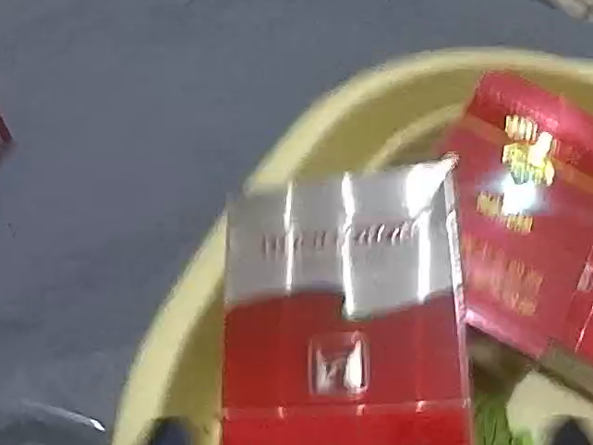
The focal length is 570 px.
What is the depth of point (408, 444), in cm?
10.4
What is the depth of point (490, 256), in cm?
14.2
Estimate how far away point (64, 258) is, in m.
0.186
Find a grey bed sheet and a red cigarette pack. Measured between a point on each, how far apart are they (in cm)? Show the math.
Grey bed sheet: at (152, 46), depth ≈ 23.9 cm
Red cigarette pack: at (348, 442), depth ≈ 10.6 cm
Difference in the image plane ≈ 16.9 cm
Depth difference = 23.9 − 10.6 = 13.3 cm
Total distance = √(difference in the image plane² + depth difference²) = √(16.9² + 13.3²) = 21.5 cm
